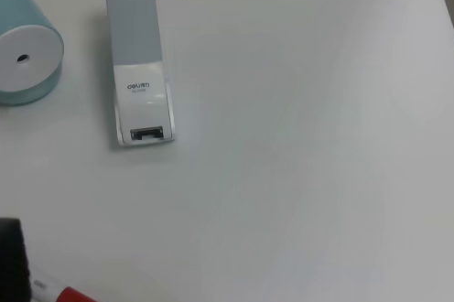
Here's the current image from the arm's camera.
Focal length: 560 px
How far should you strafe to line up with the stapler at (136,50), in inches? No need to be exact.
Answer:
left 3 in
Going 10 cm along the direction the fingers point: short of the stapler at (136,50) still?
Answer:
yes
